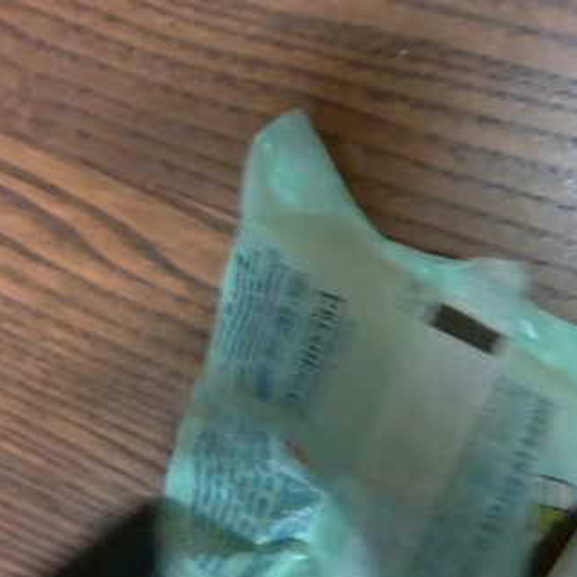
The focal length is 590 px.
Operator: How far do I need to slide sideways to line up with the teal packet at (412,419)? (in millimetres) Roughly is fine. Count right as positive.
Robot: 7
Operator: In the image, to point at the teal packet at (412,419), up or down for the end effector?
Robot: up
